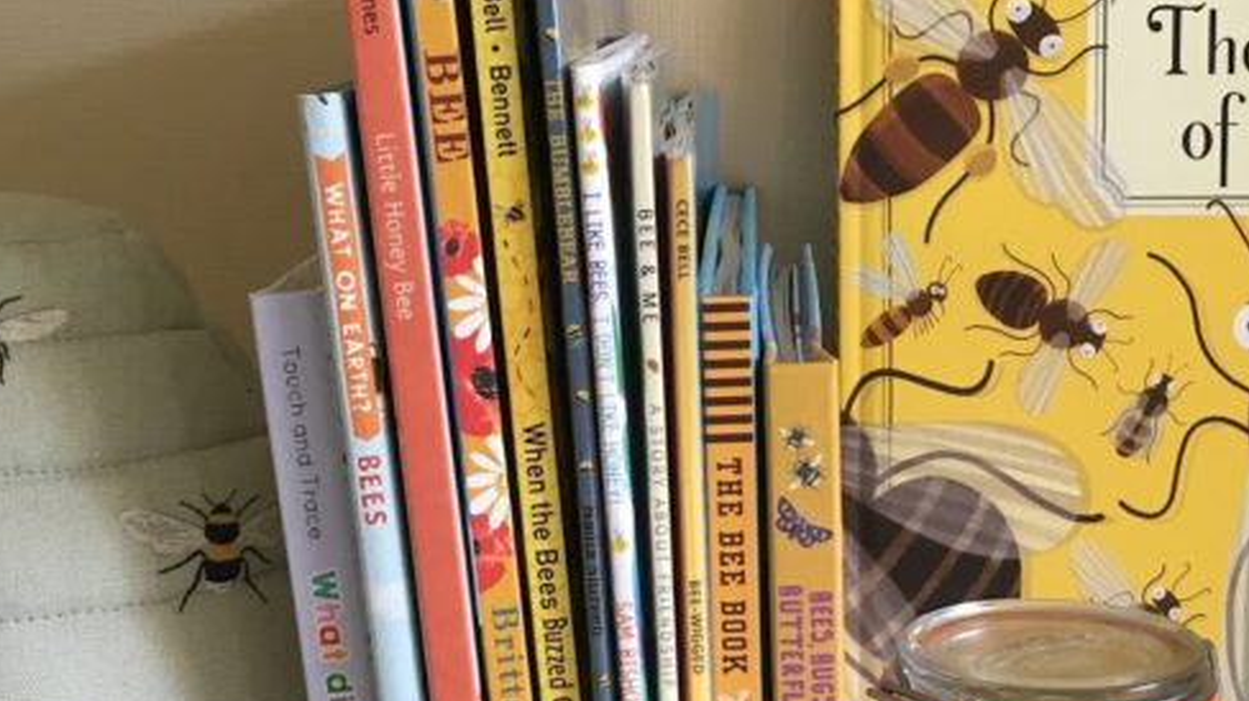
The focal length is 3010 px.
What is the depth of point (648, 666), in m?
0.687
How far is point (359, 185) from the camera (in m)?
0.673
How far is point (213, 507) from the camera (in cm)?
73.2
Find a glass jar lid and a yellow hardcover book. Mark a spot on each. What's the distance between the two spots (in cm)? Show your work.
Glass jar lid: at (1058, 666), depth ≈ 75.3 cm
Yellow hardcover book: at (541, 510), depth ≈ 69.0 cm
Offset in the image plane ≈ 13.1 cm
Depth offset = 75.3 - 69.0 = 6.3 cm
Distance = √(offset in the image plane² + depth offset²) = √(13.1² + 6.3²) = 14.5 cm
